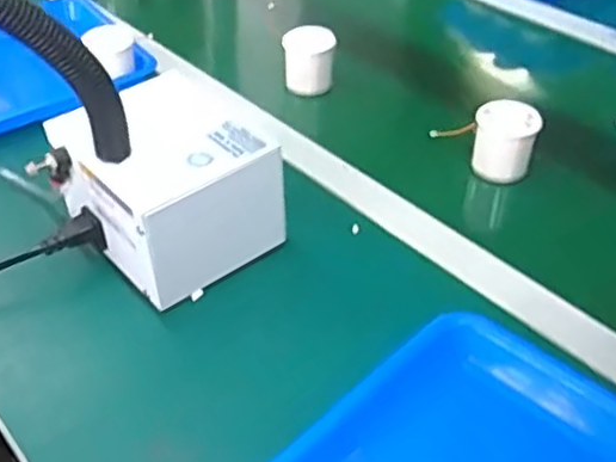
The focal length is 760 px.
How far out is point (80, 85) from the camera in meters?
0.528

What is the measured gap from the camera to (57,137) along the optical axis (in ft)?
2.023

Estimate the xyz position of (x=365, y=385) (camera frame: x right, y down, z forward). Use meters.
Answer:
(0.038, 0.103, 0.507)

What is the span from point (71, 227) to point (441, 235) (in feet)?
1.049

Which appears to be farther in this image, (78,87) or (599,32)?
(599,32)

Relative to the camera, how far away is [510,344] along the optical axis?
53.7cm

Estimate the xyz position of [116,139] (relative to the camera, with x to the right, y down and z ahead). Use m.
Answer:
(-0.146, -0.070, 0.571)

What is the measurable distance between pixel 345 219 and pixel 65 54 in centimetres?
27.8

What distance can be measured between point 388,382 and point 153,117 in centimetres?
28.4

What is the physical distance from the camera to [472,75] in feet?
3.657

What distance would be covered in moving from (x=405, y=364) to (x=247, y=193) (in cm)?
20.1

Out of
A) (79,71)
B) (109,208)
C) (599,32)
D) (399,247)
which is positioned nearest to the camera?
(79,71)

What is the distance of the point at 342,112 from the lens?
119.1 cm

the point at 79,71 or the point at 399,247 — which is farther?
the point at 399,247

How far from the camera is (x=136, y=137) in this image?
1.949 feet

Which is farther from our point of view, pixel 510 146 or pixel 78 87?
pixel 510 146

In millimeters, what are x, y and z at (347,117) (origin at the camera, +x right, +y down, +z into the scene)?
(61, -176, 1189)

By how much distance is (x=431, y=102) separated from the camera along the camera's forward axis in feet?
3.751

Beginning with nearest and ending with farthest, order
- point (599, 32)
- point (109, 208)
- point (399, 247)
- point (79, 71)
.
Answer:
point (79, 71)
point (109, 208)
point (399, 247)
point (599, 32)

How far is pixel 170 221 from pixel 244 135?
0.091 metres

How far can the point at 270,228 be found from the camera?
2.109 ft

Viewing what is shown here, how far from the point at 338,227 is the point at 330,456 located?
242 millimetres

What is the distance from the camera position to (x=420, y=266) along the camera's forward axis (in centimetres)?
65.1
